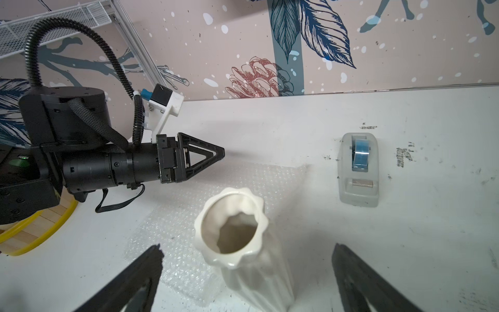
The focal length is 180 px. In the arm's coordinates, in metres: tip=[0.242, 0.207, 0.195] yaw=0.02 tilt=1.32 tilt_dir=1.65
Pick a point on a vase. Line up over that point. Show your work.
Vase: at (251, 270)
Spot straight below the gripper: (257, 269)
Error right in the image ≈ -0.005 m
Error up in the image ≈ 0.002 m
Image right, in the arm's axes = (cos(yaw), sin(yaw)) = (cos(0.02), sin(0.02)) = (1.000, 0.020)
Image up, in the arm's axes = (-sin(yaw), cos(yaw)) = (-0.020, 1.000)
Move = error right * image right + error up * image up = -0.005 * (1.000, 0.020) + 0.002 * (-0.020, 1.000) = (-0.005, 0.002) m
New position = tip + move = (0.242, 0.207) + (-0.005, 0.002) = (0.237, 0.209) m
Distance to move = sqrt((-0.005)^2 + 0.002^2) = 0.005 m
Already lined up (within 0.02 m)? 0.005 < 0.02, so yes
